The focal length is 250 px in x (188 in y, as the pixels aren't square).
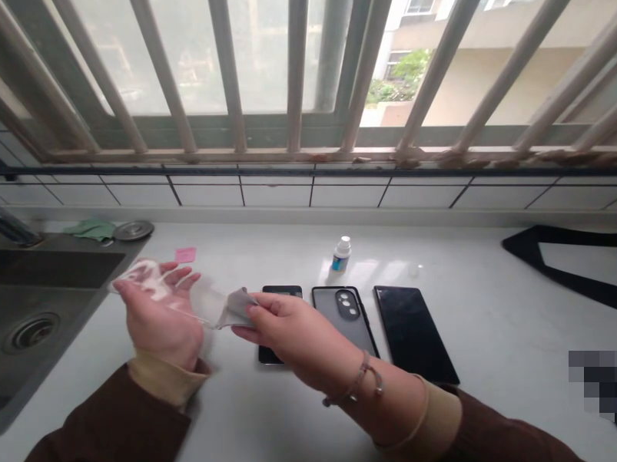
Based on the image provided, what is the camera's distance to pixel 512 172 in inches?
20.25

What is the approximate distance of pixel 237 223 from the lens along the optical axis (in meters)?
0.561

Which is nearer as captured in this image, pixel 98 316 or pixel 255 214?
pixel 98 316

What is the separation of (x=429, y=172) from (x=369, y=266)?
263mm

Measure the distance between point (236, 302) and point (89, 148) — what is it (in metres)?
0.479

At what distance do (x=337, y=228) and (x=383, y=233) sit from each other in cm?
9.6

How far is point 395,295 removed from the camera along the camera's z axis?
45.0cm

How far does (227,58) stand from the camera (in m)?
0.303

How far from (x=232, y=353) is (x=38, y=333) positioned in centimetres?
58.0

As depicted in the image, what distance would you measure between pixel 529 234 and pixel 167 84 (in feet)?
2.594

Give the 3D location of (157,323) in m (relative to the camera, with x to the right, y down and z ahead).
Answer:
(-0.157, 0.128, 0.244)

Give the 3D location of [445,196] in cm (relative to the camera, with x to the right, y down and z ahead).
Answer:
(28.8, -10.4, 58.5)

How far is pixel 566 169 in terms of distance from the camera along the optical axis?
522 mm

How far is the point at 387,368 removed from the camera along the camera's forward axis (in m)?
0.255

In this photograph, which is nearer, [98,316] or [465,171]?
[98,316]

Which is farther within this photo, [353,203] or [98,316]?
[353,203]

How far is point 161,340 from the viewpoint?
24.4 centimetres

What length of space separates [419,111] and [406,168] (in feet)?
0.408

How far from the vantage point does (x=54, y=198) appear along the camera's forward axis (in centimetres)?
49.0

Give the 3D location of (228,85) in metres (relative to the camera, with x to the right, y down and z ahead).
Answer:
(-0.121, -0.295, 0.334)

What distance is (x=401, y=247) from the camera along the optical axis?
1.773ft
